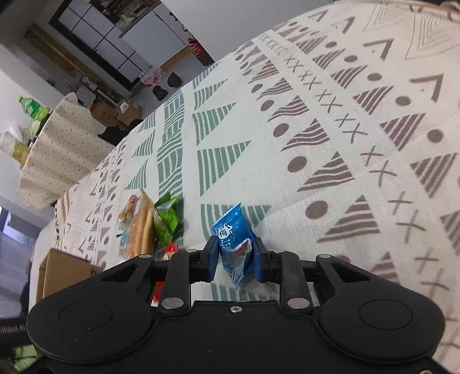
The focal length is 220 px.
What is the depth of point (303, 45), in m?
0.250
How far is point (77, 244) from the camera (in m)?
0.433
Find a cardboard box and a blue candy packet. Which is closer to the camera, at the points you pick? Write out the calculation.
Cardboard box: pixel (59, 270), depth ~ 21.3 cm
Blue candy packet: pixel (232, 230), depth ~ 14.2 cm
Compare the depths: 14.2 < 21.3
Answer: blue candy packet
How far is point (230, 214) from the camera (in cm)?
14.9
